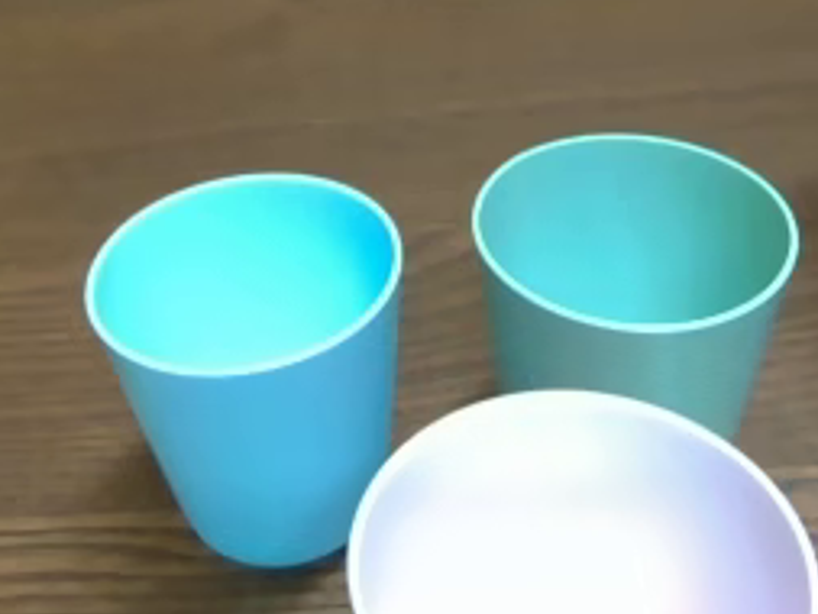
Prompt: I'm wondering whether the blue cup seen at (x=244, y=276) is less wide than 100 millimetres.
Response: Yes

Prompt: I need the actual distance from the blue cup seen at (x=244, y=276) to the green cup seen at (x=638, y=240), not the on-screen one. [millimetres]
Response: 110 millimetres

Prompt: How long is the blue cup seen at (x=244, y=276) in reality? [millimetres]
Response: 101 millimetres

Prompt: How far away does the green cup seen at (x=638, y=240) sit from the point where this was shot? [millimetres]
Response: 294 millimetres

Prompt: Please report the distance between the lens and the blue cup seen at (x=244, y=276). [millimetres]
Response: 290 millimetres

